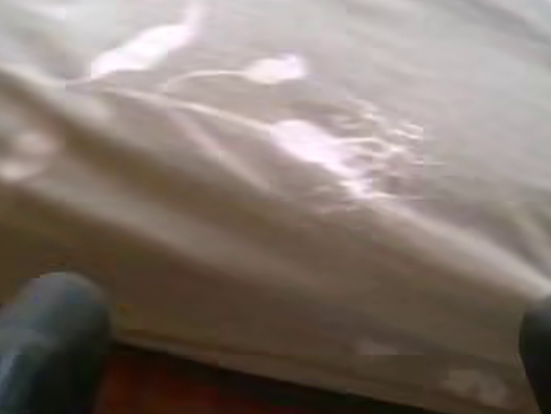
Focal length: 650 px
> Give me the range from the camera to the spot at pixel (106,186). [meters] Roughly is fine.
0.34 m
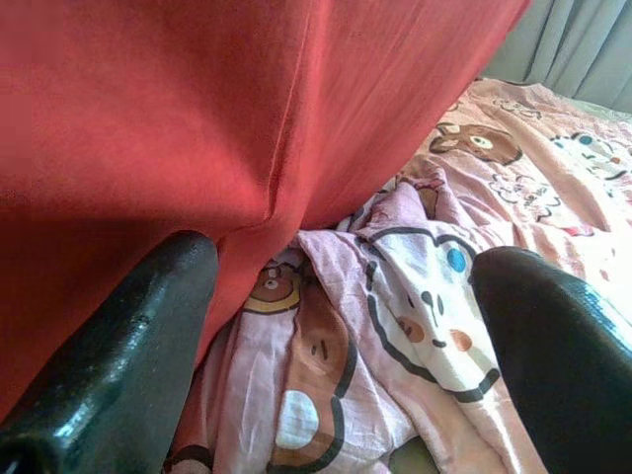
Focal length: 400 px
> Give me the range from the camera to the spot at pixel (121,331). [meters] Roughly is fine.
0.06 m
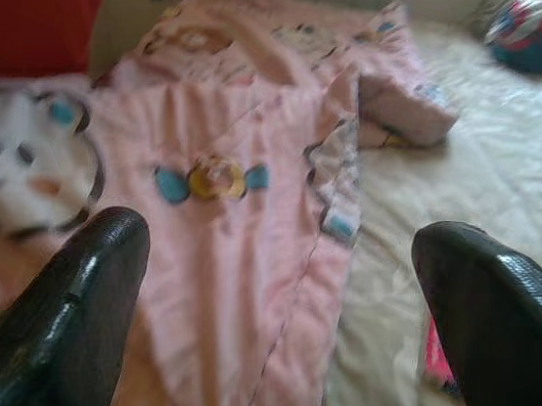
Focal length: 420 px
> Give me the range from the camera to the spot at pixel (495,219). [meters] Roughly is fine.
0.56 m
